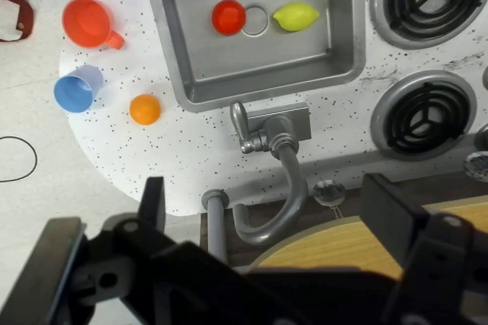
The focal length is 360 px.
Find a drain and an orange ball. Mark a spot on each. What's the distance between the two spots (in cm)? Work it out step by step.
Drain: at (256, 23), depth: about 50.6 cm
Orange ball: at (144, 111), depth: about 47.6 cm
Gap in the image plane: about 19.7 cm
Depth gap = 50.6 - 47.6 = 3.0 cm
Distance = sqrt(gap in the image plane^2 + depth gap^2) = sqrt(19.7^2 + 3.0^2) = 19.9 cm
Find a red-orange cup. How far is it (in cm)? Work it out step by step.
Position in the image: (87, 23)
Opposite edges: (69, 38), (111, 16)
Apparent size = sqrt((111 - 69)^2 + (38 - 16)^2) = 47 px
Actual size: about 5.7 cm
Depth = focal length * actual size / apparent size = 360 * 5.7 / 47 = 43.7 cm
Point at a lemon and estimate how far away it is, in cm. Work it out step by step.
Position in the image: (296, 15)
Opposite edges: (286, 4), (306, 27)
Apparent size = sqrt((306 - 286)^2 + (27 - 4)^2) = 30 px
Actual size: about 4.0 cm
Depth = focal length * actual size / apparent size = 360 * 4.0 / 30 = 48.0 cm
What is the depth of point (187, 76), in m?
0.51
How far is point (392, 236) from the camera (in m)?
0.14
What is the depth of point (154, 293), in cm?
9.6
